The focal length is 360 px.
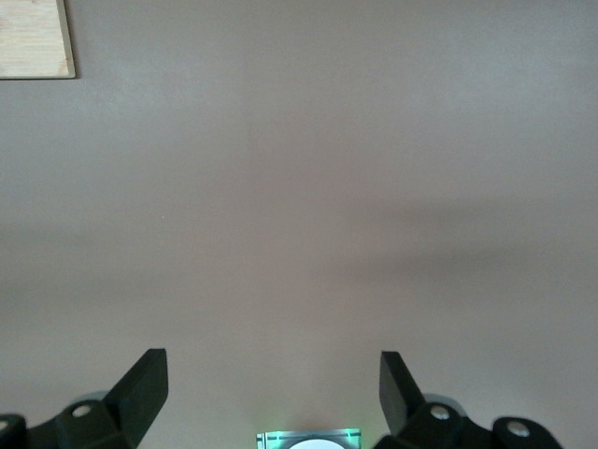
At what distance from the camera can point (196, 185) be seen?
1.807ft

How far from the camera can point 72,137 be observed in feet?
1.73

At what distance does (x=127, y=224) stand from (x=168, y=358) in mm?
243

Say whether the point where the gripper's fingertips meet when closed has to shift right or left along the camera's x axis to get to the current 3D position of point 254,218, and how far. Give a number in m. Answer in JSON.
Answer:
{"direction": "left", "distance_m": 0.062}

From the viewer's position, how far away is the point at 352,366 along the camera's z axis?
0.64m

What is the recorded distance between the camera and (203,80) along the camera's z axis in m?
0.51

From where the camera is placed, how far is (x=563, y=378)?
0.66m

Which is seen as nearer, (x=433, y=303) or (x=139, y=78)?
(x=139, y=78)

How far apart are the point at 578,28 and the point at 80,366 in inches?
37.19

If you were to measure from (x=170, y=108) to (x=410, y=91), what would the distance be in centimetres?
35.0

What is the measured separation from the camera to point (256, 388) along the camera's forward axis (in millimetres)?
645

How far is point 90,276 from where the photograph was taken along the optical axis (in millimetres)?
583

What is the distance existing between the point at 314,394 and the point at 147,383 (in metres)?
0.58

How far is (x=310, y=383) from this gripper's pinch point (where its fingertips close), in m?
0.53

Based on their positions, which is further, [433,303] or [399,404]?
[433,303]

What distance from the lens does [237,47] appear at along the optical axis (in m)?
0.50

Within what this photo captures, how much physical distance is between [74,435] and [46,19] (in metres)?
0.58

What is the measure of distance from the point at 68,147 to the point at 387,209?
0.49 metres

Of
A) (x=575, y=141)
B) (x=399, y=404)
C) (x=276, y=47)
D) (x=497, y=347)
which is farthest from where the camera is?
(x=497, y=347)

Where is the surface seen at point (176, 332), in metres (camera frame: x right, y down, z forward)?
(-0.213, 0.181, 0.613)

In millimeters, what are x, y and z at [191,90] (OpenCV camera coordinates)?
(-158, -195, 516)

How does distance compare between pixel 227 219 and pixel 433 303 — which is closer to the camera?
pixel 227 219

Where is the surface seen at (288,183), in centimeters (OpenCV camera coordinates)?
(-2.0, -6.4, 55.4)

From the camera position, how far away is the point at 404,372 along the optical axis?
12.8cm

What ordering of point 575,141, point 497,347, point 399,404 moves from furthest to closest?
point 497,347
point 575,141
point 399,404

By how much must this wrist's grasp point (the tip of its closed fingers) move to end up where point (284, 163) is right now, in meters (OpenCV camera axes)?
(-0.015, -0.154, 0.382)

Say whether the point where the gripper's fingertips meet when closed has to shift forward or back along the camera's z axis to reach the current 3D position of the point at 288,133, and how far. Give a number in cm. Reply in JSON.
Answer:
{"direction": "forward", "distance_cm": 37.1}
